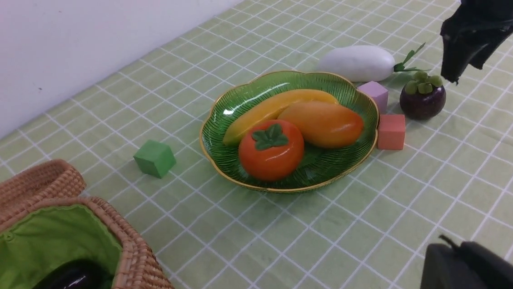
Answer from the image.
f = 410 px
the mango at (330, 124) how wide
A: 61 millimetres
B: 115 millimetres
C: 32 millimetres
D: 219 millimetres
A
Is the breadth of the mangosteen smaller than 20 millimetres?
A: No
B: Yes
A
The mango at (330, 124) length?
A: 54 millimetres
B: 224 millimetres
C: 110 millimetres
C
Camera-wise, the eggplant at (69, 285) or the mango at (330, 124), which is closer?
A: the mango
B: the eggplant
B
